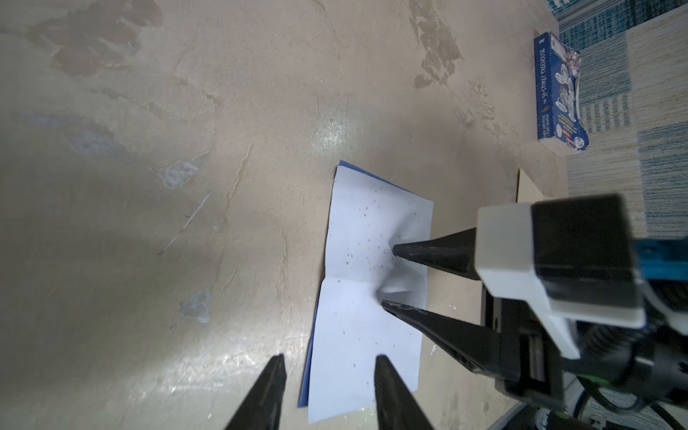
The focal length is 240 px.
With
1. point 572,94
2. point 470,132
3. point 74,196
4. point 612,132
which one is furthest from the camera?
point 612,132

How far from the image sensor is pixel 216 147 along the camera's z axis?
0.14 m

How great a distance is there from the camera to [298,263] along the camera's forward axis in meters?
0.17

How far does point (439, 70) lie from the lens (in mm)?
282

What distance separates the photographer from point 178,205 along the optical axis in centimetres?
13.2

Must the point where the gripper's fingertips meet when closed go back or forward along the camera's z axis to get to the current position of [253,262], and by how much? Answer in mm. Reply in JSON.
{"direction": "forward", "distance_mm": 58}

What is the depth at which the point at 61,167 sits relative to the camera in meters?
0.11

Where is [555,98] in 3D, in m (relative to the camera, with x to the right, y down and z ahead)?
(0.416, -0.188, 0.442)

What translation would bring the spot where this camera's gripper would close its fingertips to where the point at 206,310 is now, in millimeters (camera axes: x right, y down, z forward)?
(-69, 4, 42)

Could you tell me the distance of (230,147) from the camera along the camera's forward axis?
149 millimetres

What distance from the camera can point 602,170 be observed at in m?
0.54

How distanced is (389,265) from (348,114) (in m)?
0.13

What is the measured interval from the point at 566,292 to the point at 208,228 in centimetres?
16.4

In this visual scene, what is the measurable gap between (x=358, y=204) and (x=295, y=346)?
109 mm

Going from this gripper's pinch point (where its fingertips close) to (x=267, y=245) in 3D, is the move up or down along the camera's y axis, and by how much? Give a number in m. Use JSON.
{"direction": "up", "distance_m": 0.028}

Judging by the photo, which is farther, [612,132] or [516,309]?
[612,132]

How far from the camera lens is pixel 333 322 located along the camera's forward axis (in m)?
0.18

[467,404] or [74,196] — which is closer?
[74,196]

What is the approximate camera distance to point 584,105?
0.57 meters

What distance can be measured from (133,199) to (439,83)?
0.30 metres

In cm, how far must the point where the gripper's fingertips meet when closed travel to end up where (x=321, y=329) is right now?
8.7

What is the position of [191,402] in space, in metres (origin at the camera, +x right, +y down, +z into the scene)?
(-0.075, 0.099, 0.130)

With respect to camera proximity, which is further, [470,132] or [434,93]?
[470,132]

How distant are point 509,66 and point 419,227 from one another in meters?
0.35

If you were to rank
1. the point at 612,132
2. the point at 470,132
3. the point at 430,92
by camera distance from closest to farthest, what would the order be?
the point at 430,92 < the point at 470,132 < the point at 612,132

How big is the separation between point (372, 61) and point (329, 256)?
17.0cm

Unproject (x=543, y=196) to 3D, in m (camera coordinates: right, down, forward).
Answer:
(0.391, -0.020, 0.440)
